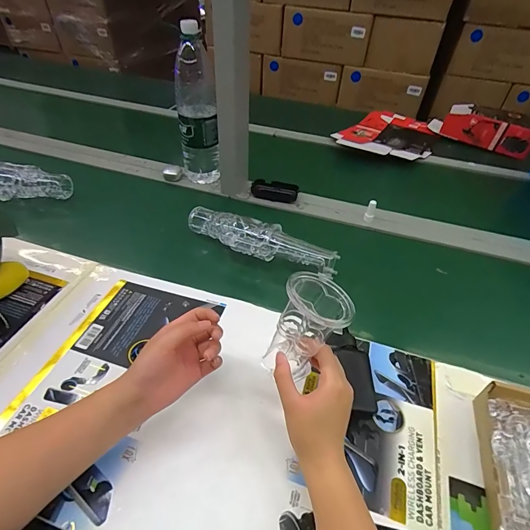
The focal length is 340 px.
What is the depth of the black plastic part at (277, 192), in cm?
82.2
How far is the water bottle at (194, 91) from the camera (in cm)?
76.5
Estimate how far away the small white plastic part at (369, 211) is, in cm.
75.3
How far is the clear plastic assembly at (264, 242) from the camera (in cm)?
64.0
